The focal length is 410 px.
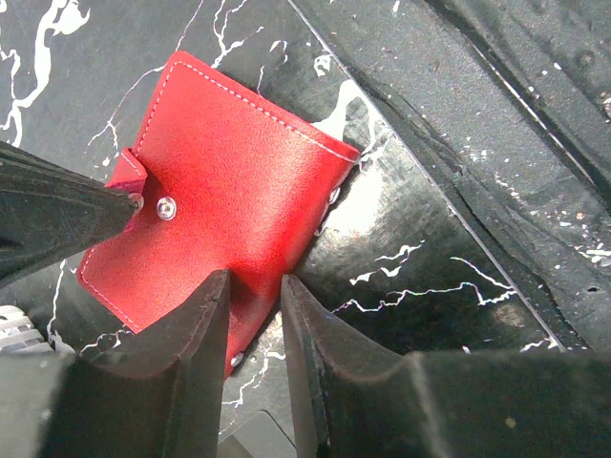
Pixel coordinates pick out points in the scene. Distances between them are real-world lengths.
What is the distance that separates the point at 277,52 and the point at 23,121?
144mm

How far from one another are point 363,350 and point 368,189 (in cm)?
7.2

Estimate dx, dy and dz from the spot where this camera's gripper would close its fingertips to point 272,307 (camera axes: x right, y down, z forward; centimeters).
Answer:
(0.6, 1.1, 0.8)

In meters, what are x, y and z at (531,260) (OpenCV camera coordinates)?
(0.069, 0.010, 0.135)

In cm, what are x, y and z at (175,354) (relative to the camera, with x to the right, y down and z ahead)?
(-2.4, 2.3, 7.4)

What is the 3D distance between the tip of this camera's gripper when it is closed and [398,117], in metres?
0.077

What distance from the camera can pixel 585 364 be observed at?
3.5cm

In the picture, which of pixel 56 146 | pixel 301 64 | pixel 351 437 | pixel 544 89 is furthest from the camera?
pixel 56 146

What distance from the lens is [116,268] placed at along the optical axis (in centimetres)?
16.2

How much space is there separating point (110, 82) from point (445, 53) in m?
0.137

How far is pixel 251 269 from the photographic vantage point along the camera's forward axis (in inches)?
5.67

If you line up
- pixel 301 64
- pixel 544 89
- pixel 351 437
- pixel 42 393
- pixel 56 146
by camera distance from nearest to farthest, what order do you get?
pixel 42 393
pixel 351 437
pixel 544 89
pixel 301 64
pixel 56 146

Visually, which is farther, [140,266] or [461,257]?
[140,266]

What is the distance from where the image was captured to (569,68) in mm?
123

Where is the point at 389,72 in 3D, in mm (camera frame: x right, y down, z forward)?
(29, -54, 147)

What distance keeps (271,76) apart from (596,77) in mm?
96

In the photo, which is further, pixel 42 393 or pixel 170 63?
pixel 170 63

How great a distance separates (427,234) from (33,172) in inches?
4.72

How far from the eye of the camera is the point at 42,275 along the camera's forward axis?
202mm

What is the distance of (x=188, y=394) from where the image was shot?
0.216 ft

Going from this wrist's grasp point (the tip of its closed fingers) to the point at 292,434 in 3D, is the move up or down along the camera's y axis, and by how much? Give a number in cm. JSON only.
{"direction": "down", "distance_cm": 6.0}

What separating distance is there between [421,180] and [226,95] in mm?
70

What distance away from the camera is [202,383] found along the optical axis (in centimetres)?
8.2

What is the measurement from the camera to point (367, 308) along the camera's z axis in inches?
5.68

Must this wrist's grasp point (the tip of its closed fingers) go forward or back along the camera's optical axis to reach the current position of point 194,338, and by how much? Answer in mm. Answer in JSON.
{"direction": "back", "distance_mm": 65}

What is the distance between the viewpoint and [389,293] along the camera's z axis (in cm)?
14.1
